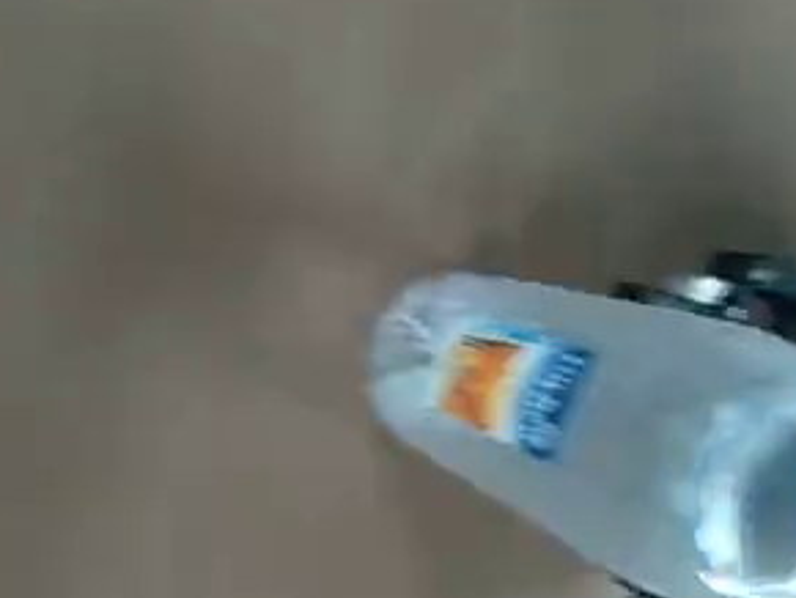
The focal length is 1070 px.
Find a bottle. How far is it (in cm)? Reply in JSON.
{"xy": [690, 451], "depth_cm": 29.7}
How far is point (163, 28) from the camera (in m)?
0.45
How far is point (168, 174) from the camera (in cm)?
46.6
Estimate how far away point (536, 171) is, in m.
0.51
